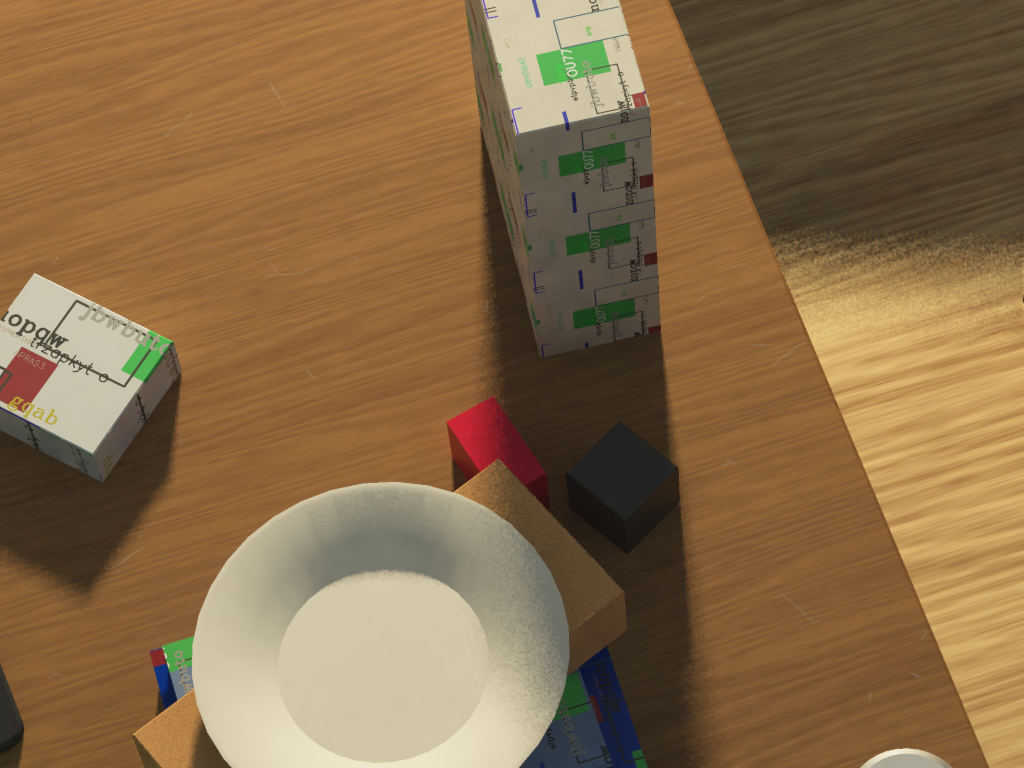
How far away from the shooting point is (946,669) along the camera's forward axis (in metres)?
1.695

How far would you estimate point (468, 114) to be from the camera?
6.110 feet

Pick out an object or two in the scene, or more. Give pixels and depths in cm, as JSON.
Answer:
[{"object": "plate", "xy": [381, 637], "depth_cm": 162.0}]

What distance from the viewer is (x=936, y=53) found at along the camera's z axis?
2759 millimetres

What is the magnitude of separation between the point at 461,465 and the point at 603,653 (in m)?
0.138

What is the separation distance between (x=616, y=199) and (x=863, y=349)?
3.241 feet

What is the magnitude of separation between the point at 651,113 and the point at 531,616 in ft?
1.161

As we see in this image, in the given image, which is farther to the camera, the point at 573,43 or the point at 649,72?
the point at 649,72

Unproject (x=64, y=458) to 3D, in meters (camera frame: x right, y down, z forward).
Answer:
(-0.223, 0.037, 1.771)

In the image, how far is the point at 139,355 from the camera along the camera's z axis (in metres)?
1.770

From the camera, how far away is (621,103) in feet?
5.291

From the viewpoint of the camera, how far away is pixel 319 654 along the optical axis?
1.617 meters

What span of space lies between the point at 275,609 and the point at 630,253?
25.2 centimetres

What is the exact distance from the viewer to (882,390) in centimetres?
261.9

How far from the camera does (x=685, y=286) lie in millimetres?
1804

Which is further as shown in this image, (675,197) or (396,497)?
(675,197)

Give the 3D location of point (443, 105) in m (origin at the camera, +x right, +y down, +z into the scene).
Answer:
(-0.036, -0.146, 1.866)

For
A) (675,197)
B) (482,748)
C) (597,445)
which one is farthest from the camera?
(675,197)
